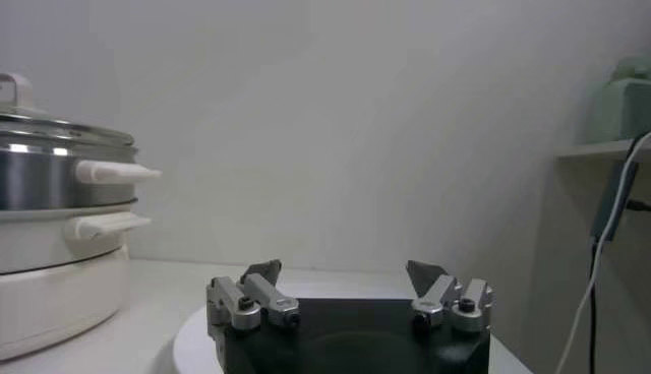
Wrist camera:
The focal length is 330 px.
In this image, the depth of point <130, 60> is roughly 69.3 centimetres.
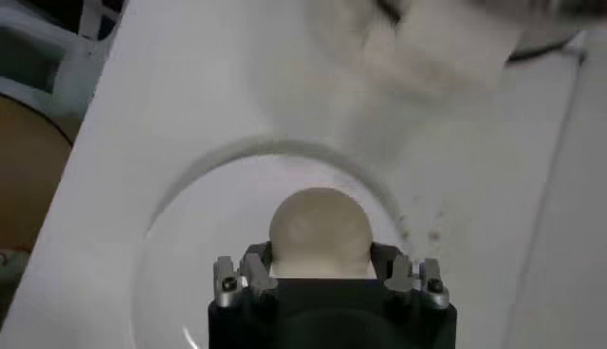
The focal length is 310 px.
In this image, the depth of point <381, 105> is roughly 39.6 centimetres.
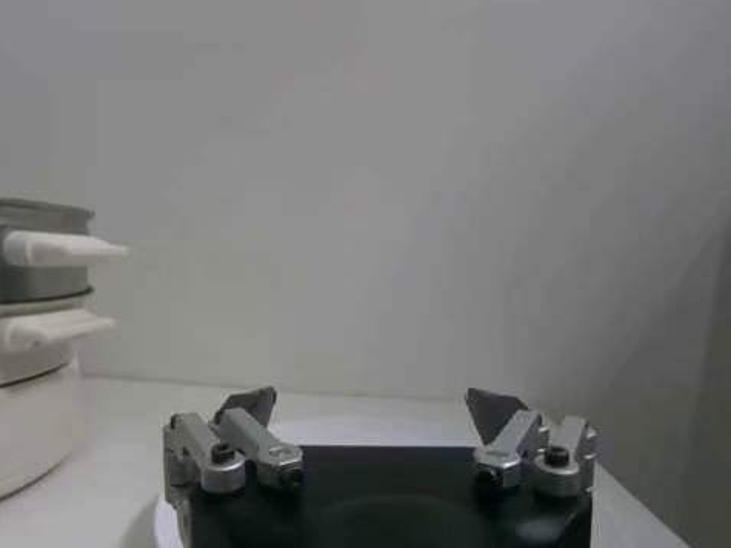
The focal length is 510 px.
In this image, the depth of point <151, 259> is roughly 68.7 centimetres.
